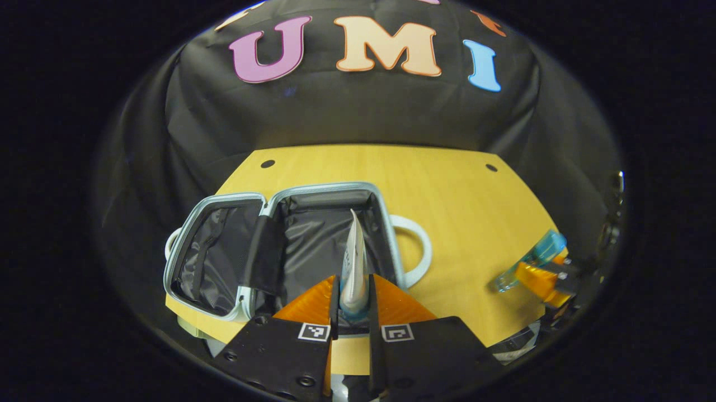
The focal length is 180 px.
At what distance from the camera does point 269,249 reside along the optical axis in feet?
0.890

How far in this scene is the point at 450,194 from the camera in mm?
441

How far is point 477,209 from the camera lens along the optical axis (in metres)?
0.396

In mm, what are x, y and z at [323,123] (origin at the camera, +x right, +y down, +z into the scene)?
(-123, -327, 568)

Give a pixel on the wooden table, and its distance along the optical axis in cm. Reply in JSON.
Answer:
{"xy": [458, 206], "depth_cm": 40.6}

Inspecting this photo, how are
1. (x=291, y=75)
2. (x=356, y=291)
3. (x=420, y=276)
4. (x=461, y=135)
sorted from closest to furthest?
(x=356, y=291)
(x=420, y=276)
(x=291, y=75)
(x=461, y=135)

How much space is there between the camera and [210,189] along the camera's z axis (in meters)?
0.698

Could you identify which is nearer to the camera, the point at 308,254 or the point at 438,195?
the point at 308,254

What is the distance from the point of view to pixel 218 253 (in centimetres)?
27.7

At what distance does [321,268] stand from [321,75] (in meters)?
0.599

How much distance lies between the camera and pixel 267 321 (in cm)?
6.1

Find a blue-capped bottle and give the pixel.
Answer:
(531, 259)

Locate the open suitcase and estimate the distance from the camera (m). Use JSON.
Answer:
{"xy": [291, 245], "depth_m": 0.325}

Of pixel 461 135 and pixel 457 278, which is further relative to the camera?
pixel 461 135

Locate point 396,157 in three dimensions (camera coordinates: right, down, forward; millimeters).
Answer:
(133, -185, 583)

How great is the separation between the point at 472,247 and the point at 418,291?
0.544 feet

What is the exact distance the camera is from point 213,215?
34.2cm

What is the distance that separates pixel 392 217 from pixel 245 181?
1.620 ft

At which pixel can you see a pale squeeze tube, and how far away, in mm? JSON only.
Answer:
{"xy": [354, 262], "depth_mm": 118}

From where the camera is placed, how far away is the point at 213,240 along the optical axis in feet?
0.966

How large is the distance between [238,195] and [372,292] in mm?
394
